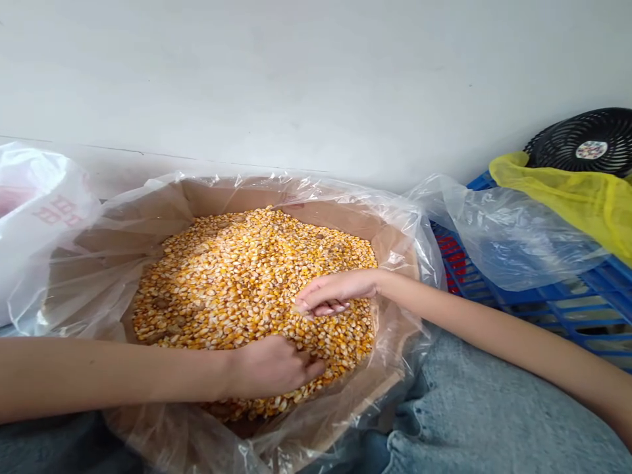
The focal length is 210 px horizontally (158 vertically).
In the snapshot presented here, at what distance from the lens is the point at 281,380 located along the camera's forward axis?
8.24 inches

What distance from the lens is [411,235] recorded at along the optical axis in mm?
327

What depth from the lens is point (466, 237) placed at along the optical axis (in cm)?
30.6

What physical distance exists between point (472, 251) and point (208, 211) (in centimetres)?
47.2

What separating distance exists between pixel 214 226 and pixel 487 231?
1.597ft

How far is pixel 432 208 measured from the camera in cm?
34.5

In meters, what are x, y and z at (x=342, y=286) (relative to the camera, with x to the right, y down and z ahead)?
(0.029, 0.073, 0.237)

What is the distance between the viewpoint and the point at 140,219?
303mm

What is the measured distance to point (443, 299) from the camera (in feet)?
0.764

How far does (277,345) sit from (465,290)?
38.8 cm

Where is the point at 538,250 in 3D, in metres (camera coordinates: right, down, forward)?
(0.285, 0.023, 0.284)

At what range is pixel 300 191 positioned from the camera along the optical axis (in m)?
0.416

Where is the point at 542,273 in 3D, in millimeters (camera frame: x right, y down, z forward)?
(275, 58, 269)

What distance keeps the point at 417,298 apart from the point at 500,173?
27.2 cm

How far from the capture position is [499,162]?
1.043ft

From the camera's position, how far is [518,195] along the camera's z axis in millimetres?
320

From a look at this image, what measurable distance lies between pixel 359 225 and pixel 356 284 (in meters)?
0.244

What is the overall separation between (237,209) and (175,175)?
0.495ft
